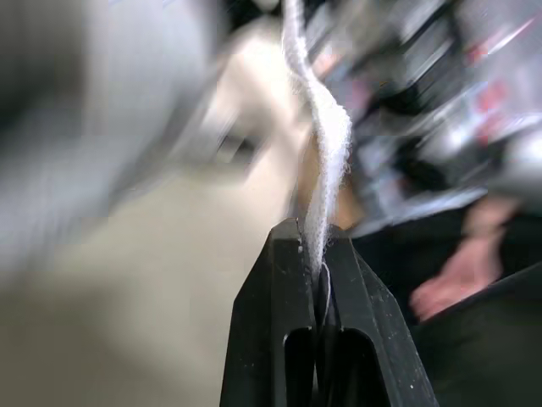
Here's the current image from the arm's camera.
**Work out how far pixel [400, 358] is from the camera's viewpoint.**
5.8 cm

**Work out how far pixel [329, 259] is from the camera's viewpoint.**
7.0 cm

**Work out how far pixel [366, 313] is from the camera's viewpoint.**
6.0 cm

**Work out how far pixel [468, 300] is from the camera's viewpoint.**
21.3 cm

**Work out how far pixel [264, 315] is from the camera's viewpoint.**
6.2 cm

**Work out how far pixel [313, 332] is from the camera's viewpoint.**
5.9 cm

